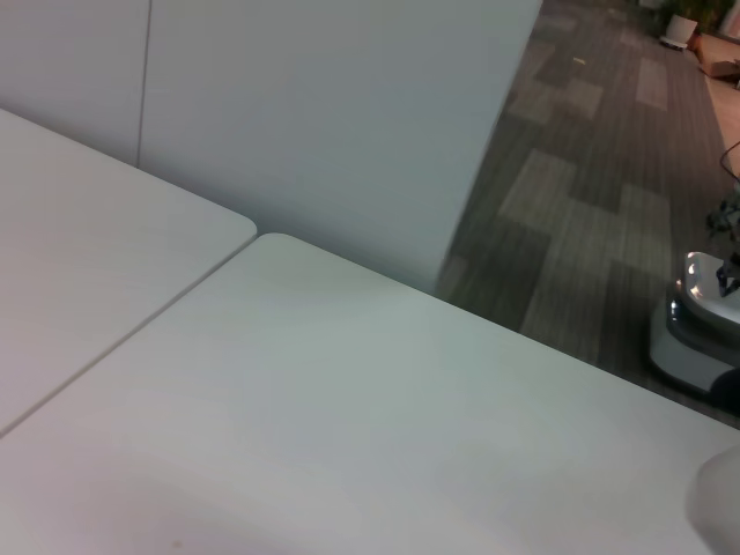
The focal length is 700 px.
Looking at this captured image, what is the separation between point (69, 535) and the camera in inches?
17.44

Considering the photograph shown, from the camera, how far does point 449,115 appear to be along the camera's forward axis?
70.7cm

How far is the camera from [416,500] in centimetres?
53.3

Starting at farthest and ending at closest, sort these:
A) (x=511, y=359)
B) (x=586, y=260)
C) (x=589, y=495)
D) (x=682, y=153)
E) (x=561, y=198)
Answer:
(x=682, y=153)
(x=561, y=198)
(x=586, y=260)
(x=511, y=359)
(x=589, y=495)

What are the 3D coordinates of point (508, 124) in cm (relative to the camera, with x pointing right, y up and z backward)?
(73.7, 79.2, -357.3)

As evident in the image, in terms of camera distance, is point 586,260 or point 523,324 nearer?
point 523,324

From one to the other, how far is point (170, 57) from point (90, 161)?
0.523ft

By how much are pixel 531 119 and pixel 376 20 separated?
10.526 feet

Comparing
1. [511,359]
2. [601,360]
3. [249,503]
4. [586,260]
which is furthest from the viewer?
[586,260]

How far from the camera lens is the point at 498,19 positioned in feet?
2.133

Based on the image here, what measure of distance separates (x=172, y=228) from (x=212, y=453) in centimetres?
31.4

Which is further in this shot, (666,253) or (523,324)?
(666,253)

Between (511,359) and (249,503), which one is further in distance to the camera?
(511,359)

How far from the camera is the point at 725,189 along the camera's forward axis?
3.535m

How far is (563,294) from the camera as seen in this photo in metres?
2.297

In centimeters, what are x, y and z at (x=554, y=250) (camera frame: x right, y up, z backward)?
(68.8, 11.0, -253.3)

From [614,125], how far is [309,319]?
3712 mm

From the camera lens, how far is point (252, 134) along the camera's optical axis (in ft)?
2.606

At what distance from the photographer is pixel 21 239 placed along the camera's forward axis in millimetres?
678

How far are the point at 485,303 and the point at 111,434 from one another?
1.714 meters

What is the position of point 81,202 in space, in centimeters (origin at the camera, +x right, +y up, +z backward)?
(-29.9, 8.3, -75.7)

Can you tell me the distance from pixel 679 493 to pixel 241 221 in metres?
0.518

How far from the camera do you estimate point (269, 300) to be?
2.278ft
